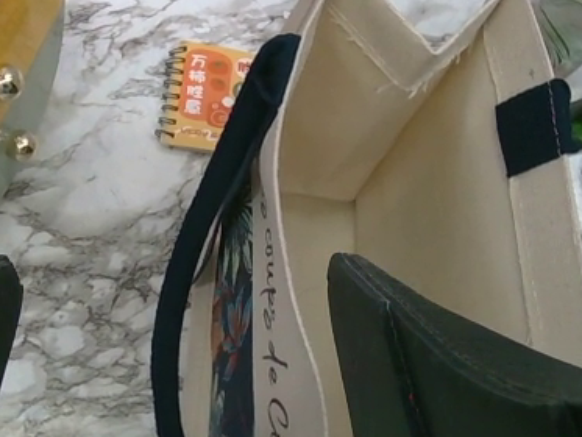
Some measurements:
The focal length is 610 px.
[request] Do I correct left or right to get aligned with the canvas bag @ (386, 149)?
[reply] right
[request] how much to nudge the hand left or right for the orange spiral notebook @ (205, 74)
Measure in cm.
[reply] 1.3 centimetres to the right
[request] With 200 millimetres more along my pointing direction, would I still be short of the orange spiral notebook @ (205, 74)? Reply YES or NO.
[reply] YES
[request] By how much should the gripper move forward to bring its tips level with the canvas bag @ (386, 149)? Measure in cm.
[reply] 20.3 centimetres
